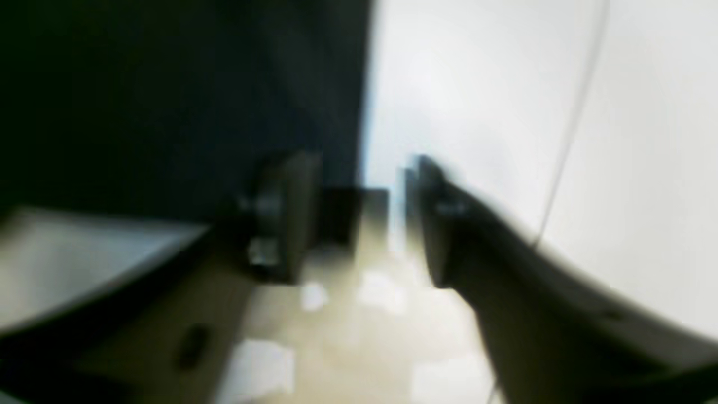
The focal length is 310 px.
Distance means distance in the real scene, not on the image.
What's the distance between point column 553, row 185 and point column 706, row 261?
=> It comes to 89 mm.
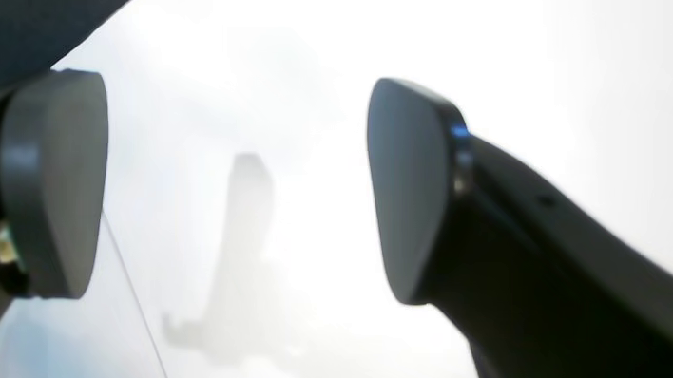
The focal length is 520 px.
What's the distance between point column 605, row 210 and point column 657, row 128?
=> It comes to 45 mm.
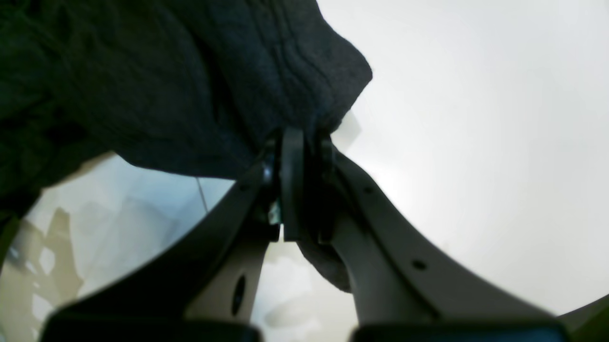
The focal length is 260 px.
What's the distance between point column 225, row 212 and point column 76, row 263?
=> It comes to 282 mm.
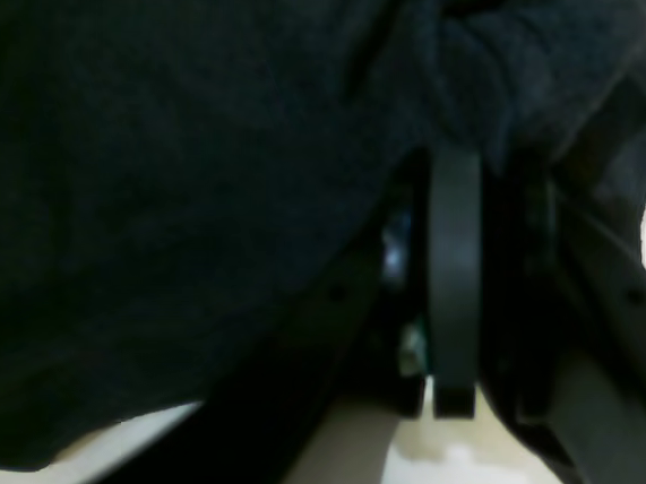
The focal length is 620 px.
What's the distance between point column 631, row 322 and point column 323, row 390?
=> It comes to 38 mm.
